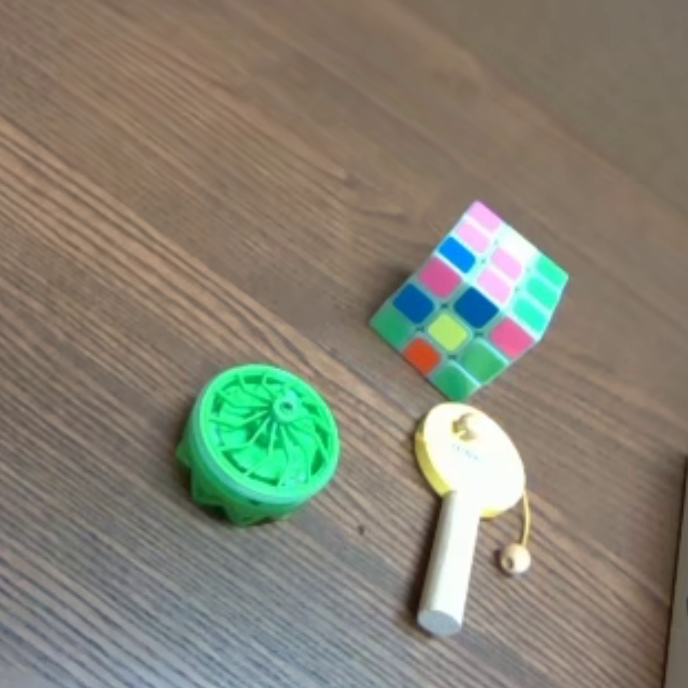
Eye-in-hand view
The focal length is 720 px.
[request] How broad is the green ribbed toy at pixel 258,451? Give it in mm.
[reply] 50 mm
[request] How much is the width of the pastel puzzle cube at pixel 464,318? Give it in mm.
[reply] 74 mm
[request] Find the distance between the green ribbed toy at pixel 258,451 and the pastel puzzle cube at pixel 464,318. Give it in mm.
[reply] 110 mm
